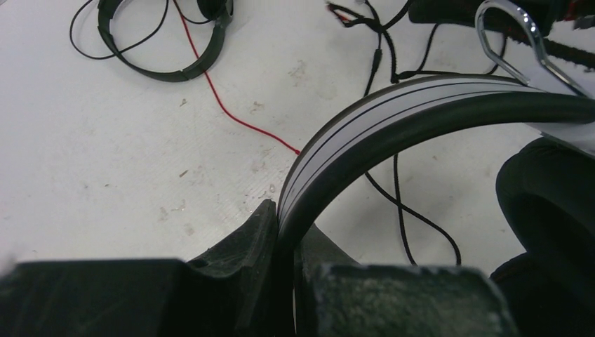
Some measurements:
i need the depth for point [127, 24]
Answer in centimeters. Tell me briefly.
Approximately 40.6 centimeters.
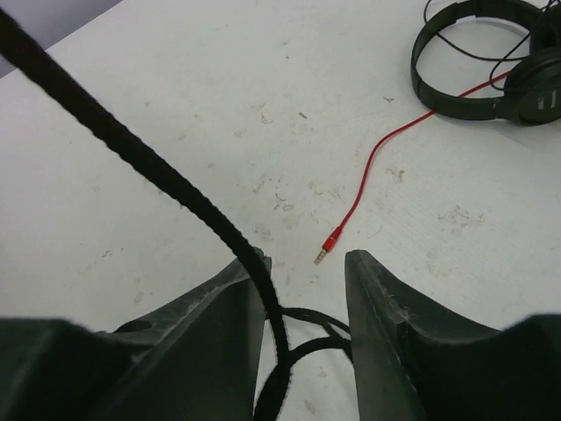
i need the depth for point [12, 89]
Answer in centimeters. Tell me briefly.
Approximately 54.3 centimeters.
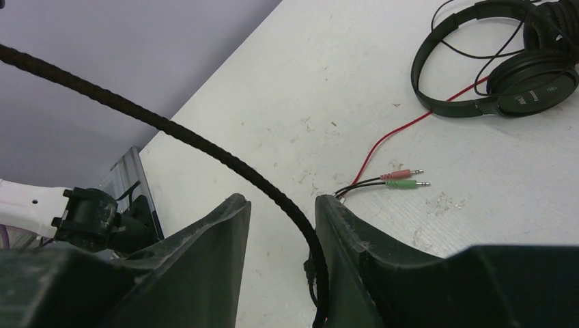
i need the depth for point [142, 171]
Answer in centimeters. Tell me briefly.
Approximately 67.9 centimeters.
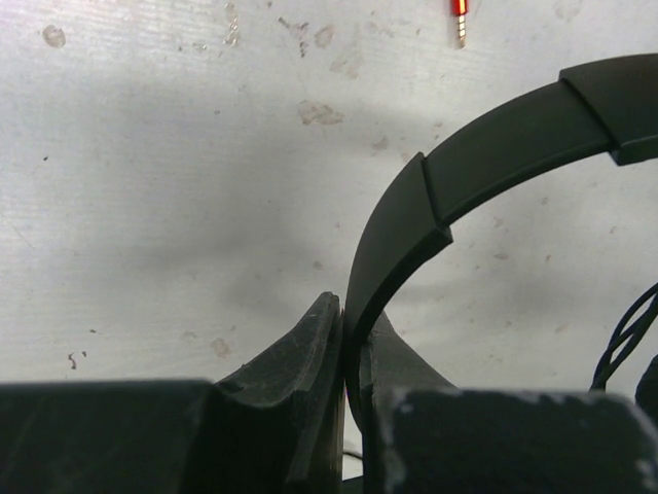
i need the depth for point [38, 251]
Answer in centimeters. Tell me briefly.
Approximately 18.5 centimeters.
